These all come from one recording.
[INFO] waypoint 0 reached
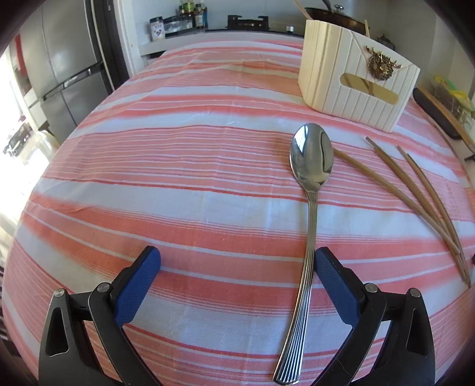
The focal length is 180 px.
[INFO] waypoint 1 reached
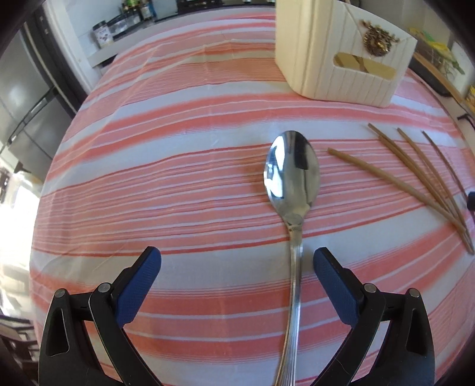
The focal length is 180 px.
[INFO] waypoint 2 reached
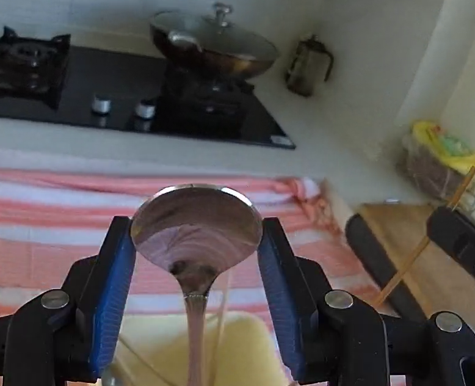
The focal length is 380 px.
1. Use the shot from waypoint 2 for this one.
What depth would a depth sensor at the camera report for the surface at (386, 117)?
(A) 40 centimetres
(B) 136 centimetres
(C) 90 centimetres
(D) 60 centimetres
C
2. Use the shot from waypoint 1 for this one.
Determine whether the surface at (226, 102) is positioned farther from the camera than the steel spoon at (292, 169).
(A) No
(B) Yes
B
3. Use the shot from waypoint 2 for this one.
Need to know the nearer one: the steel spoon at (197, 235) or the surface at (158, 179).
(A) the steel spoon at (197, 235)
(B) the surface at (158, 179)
A
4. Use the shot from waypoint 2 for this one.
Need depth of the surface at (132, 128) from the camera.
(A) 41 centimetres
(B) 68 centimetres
B
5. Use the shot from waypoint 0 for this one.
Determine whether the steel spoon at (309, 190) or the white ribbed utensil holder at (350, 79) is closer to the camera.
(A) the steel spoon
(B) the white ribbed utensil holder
A
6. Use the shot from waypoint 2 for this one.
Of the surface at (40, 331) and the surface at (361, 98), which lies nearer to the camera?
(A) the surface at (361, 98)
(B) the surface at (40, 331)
B
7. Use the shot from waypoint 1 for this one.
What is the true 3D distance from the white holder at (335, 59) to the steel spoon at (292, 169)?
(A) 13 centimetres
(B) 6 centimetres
A
